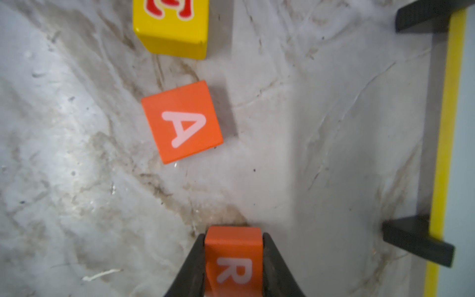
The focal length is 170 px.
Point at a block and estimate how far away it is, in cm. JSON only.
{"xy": [180, 114], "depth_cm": 7.5}
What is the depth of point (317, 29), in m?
0.099
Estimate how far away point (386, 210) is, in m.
0.125
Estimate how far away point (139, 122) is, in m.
0.086
